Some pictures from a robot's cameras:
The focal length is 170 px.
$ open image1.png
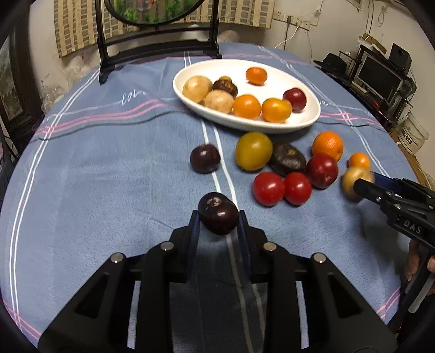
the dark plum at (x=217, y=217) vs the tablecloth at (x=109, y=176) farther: the tablecloth
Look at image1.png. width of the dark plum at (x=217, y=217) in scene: 3 cm
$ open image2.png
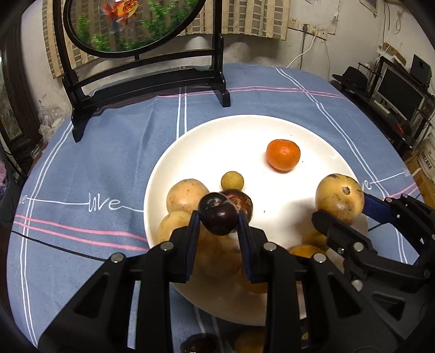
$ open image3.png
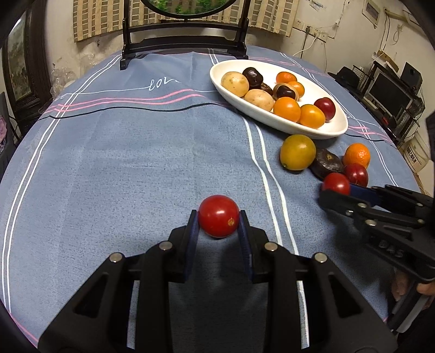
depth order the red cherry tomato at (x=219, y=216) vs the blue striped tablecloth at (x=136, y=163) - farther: the blue striped tablecloth
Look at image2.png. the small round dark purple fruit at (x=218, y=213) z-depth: 11 cm
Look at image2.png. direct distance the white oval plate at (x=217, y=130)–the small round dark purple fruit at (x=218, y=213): 14 cm
